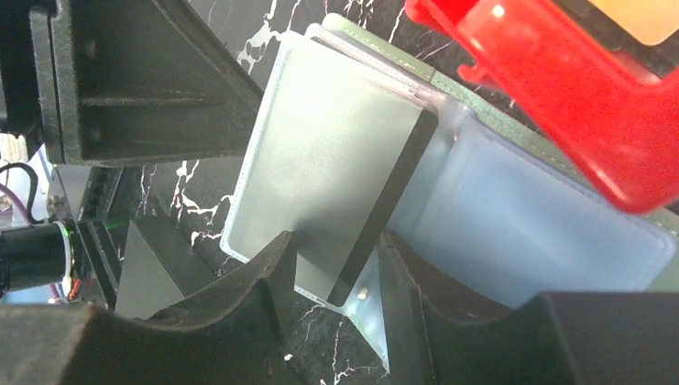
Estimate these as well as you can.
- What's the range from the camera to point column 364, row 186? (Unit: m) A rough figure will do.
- 0.14 m from the camera.
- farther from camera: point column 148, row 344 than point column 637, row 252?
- No.
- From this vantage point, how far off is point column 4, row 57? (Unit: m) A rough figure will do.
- 0.11 m, roughly.
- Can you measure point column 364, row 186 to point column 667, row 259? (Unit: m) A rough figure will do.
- Estimated: 0.09 m.
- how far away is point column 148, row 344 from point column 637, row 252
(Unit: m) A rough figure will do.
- About 0.11 m, straight-line.
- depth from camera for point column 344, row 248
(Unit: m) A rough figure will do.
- 0.15 m.
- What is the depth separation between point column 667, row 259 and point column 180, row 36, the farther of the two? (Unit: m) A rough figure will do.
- About 0.04 m.
